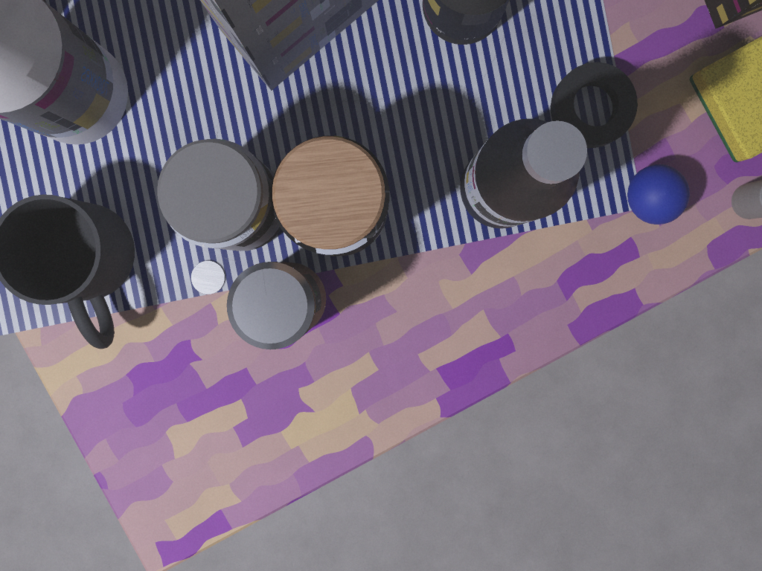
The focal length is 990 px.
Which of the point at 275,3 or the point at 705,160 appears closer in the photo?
the point at 275,3

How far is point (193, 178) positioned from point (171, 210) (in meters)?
0.02

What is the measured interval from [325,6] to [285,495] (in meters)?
0.35

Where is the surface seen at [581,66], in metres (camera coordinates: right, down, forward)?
(0.143, -0.156, 0.705)

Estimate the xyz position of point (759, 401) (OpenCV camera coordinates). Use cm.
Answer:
(56.5, 17.3, 148.0)

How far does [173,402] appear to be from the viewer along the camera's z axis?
729mm

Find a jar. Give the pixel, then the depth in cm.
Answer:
[330,195], 58.9 cm

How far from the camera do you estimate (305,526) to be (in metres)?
1.48

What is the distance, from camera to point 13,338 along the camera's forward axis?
1478 millimetres

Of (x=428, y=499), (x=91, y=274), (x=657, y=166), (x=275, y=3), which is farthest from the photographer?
(x=428, y=499)

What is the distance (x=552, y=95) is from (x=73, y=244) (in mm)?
366

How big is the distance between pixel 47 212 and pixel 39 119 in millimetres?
100

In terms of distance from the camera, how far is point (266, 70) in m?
0.66

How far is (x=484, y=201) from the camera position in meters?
0.61

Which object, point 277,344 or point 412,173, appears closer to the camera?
point 277,344

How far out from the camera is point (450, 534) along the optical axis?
148.4cm

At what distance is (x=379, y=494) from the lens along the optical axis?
1.48 meters

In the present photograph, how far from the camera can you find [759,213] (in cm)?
68.6
